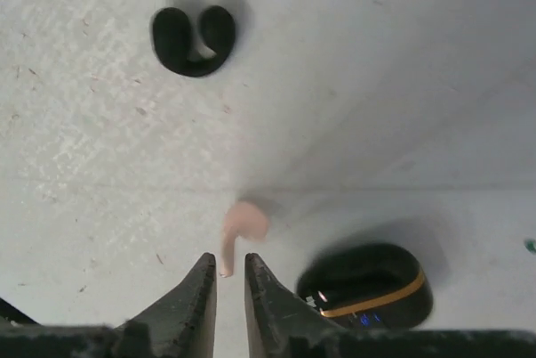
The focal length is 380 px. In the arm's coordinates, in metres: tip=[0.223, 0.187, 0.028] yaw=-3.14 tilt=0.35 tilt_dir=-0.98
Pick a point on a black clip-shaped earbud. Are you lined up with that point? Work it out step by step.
Black clip-shaped earbud: pixel (171, 24)
Spot straight below the gripper: (236, 235)
Gap right in the image ≈ -0.020 m
Gap up in the image ≈ 0.081 m
Image right, in the arm's axes = (cos(yaw), sin(yaw)) = (cos(-3.14), sin(-3.14)) = (-1.000, -0.002)
Image up, in the arm's axes = (-sin(yaw), cos(yaw)) = (0.002, -1.000)
Move = gap right × image right + gap up × image up = -0.020 × (-1.000, -0.002) + 0.081 × (0.002, -1.000) = (0.020, -0.081) m
Target = tip + move = (0.223, 0.187) + (0.020, -0.081) = (0.243, 0.106) m
Distance to move = √(0.020² + (-0.081)²) = 0.083 m
Lined up (within 0.02 m)? 0.083 ≥ 0.02, so no
